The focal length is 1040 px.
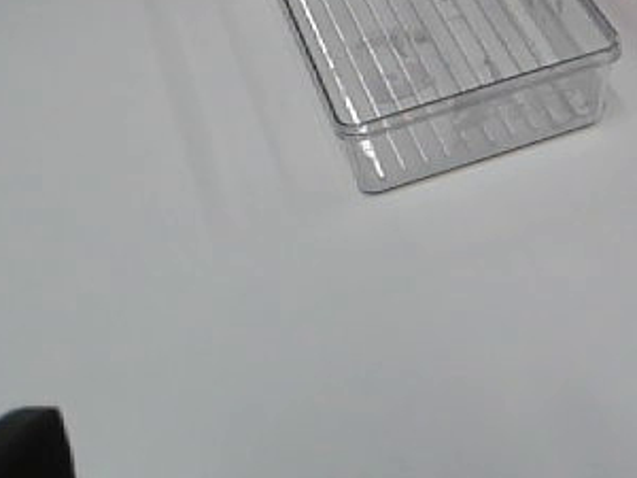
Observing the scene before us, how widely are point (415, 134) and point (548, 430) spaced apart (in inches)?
5.57

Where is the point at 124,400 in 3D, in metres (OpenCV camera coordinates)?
(-0.075, 0.063, 0.427)

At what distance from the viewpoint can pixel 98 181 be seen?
50.5 cm

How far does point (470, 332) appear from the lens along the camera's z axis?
1.384ft

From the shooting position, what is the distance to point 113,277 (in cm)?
46.8

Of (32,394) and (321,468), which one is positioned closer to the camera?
(321,468)

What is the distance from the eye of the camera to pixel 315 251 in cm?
46.0

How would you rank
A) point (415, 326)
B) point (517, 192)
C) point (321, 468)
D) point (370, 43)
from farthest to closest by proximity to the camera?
point (370, 43)
point (517, 192)
point (415, 326)
point (321, 468)

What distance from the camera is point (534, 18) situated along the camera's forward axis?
20.96 inches

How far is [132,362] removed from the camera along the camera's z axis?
17.26 inches

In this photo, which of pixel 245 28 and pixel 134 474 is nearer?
pixel 134 474

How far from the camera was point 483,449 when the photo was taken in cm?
38.8

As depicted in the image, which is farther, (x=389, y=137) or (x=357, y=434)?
(x=389, y=137)

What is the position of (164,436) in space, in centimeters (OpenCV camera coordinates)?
(-5.8, 7.5, 41.4)

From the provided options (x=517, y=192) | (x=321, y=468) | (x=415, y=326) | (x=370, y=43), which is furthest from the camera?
(x=370, y=43)

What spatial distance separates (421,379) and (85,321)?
0.144 metres

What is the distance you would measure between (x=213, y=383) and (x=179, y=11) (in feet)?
0.781

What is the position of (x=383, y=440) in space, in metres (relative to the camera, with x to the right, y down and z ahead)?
(0.025, 0.076, 0.397)

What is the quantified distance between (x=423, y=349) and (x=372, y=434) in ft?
0.137

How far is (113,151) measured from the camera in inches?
20.32

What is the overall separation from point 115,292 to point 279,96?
13.0cm

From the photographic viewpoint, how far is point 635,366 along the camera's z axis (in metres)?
0.400

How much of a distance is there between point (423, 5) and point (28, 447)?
1.553ft
